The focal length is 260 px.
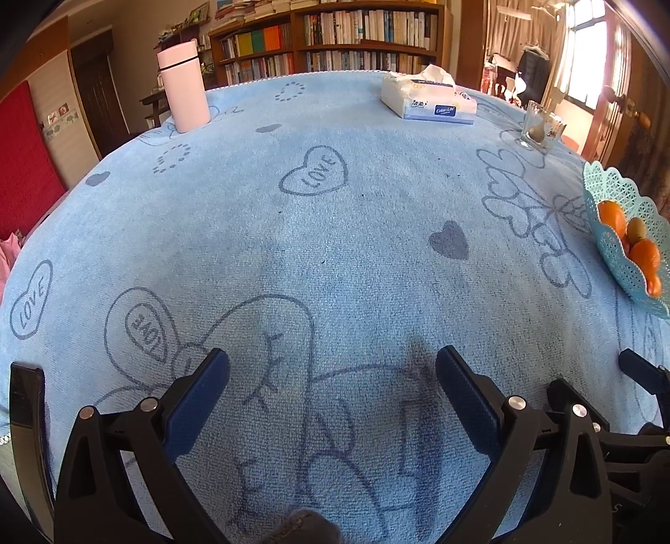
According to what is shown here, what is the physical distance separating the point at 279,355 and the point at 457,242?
0.446ft

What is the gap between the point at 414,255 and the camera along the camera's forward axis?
0.158 meters

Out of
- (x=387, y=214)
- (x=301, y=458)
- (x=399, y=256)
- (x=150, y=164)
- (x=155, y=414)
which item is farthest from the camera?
(x=150, y=164)

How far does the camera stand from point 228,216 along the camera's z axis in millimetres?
184

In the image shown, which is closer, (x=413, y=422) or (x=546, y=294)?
(x=413, y=422)

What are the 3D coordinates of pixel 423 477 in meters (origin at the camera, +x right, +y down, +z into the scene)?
(0.039, 0.087, 0.081)

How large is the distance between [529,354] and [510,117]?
0.482 metres

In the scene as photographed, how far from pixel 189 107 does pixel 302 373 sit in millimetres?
424

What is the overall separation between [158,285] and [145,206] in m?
0.104

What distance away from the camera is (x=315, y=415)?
10.2 centimetres

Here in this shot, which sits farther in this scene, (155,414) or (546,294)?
(546,294)

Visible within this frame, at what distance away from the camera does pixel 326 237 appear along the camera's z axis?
0.168 m

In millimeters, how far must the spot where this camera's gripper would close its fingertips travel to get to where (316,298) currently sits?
26

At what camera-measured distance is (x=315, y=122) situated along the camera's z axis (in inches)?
11.01

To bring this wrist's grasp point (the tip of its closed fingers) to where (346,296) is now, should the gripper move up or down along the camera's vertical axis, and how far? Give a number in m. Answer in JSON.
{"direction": "up", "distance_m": 0.024}

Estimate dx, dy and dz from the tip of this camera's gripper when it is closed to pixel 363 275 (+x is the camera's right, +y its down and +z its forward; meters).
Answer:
(0.018, -0.035, 0.019)

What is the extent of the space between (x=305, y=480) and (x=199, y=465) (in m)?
0.050

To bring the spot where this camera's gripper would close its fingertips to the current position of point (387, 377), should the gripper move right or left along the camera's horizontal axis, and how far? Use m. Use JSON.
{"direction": "right", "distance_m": 0.026}

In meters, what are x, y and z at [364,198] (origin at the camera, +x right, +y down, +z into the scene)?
(0.025, -0.060, 0.192)

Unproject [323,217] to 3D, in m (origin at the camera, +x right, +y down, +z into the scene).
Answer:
(-0.006, -0.042, 0.180)

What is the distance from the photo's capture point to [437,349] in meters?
0.121

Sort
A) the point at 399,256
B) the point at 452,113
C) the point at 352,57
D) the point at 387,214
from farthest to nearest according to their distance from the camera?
the point at 352,57
the point at 452,113
the point at 387,214
the point at 399,256

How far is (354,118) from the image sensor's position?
0.289 meters

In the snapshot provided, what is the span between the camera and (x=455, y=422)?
97 millimetres

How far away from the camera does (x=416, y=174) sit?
0.695 feet

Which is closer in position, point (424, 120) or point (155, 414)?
point (155, 414)
